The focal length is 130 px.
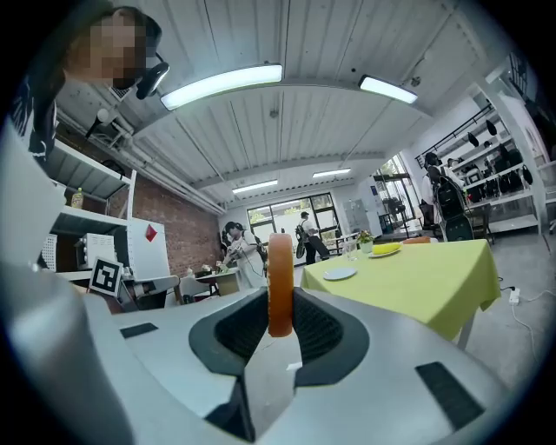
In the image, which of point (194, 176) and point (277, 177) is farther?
point (277, 177)

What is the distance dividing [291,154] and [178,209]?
292.8 centimetres

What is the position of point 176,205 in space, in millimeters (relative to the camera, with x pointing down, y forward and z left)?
(-411, 2520, 2370)

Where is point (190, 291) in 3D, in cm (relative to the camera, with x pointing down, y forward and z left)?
(98.8, 155.2, 130.2)

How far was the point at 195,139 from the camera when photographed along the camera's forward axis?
1.69 meters

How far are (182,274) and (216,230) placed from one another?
2.39m

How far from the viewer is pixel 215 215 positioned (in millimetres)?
4578

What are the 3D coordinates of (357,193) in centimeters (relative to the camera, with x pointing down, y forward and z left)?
(-119.8, 469.1, -305.9)

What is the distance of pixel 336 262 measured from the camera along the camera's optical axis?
2.608 ft

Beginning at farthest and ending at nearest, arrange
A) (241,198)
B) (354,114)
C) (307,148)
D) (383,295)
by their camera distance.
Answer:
1. (241,198)
2. (307,148)
3. (354,114)
4. (383,295)

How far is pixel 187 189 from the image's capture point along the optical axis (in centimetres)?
256.2

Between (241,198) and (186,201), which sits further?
(241,198)

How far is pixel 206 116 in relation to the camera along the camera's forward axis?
1419 millimetres

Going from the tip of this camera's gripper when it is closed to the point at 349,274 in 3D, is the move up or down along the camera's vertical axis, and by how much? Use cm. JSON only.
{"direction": "down", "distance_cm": 16.2}

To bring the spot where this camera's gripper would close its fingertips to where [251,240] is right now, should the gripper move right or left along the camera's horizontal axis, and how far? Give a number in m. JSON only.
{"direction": "left", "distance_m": 0.427}

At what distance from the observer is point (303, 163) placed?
10.125 feet

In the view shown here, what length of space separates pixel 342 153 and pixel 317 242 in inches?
103.50

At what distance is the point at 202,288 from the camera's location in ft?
5.65

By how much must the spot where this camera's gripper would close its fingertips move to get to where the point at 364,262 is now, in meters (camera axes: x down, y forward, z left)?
(0.151, 0.502, -0.451)

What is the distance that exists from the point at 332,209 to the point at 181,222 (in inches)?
188.03

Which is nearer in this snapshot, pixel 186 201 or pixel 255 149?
pixel 255 149

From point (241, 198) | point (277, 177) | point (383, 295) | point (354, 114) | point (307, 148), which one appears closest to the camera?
point (383, 295)

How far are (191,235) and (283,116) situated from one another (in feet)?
10.61

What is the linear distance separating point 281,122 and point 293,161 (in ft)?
4.06

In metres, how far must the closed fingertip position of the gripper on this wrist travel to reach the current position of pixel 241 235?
1.96

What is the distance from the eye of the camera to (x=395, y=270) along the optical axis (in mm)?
367

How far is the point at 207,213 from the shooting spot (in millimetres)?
3992
